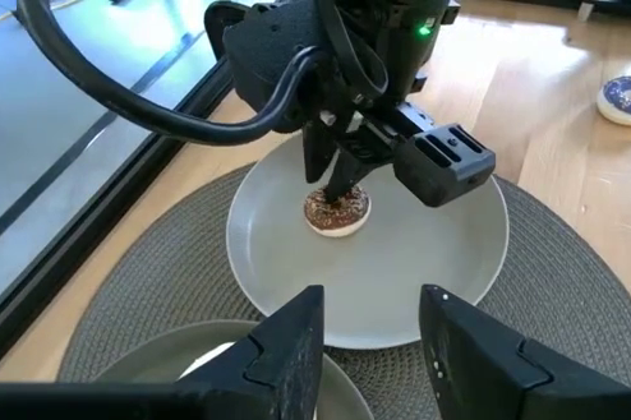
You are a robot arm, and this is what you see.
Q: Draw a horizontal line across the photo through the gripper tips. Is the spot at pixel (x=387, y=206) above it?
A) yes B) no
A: A
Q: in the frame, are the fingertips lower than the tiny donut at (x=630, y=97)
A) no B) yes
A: B
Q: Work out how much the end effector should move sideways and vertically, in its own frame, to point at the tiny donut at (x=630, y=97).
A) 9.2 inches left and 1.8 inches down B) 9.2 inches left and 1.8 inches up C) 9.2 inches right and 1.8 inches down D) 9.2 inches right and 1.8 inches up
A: D
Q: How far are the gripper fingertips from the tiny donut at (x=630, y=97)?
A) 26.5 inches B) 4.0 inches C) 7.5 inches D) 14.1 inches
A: D
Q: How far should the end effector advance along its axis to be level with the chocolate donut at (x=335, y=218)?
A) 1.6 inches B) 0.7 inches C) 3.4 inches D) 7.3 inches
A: D
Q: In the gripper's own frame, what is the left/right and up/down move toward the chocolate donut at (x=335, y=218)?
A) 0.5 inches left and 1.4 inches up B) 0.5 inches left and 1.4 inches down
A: B
